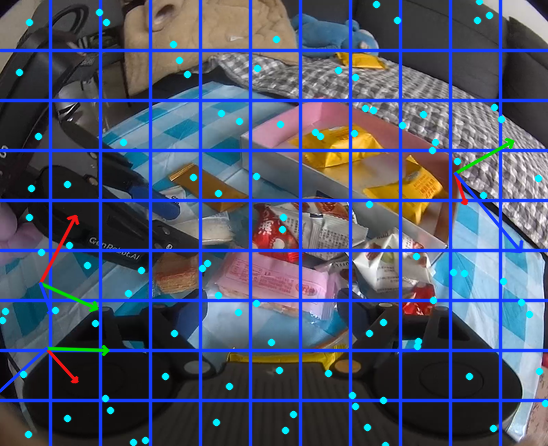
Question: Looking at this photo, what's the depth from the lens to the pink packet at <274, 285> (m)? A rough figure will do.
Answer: From where the picture was taken, the pink packet at <274, 285> is about 0.18 m away.

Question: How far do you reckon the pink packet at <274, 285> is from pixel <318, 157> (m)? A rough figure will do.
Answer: The distance of the pink packet at <274, 285> from pixel <318, 157> is about 0.18 m.

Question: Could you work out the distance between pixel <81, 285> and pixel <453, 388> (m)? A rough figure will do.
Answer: In the real scene, pixel <81, 285> and pixel <453, 388> are separated by 0.29 m, point to point.

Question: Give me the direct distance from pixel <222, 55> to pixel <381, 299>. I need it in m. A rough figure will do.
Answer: The distance from pixel <222, 55> to pixel <381, 299> is 0.62 m.

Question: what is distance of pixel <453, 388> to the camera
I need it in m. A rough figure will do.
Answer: The estimated depth of pixel <453, 388> from the camera is 0.04 m.

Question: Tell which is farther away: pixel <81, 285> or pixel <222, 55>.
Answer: Of pixel <81, 285> and pixel <222, 55>, the one farther from the camera is pixel <222, 55>.

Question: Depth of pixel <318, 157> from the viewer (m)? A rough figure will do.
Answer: From the viewpoint of this photo, pixel <318, 157> is 0.29 m away.

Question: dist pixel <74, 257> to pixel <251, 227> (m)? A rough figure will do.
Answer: The direct distance between pixel <74, 257> and pixel <251, 227> works out to 0.21 m.

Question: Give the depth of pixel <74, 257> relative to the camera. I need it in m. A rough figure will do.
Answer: The picture puts pixel <74, 257> at a depth of 0.22 m.

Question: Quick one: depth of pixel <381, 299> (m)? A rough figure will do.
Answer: Pixel <381, 299> lies at roughly 0.20 m from the camera.

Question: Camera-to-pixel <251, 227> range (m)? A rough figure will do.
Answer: Measured from the camera, pixel <251, 227> is 0.26 m away.

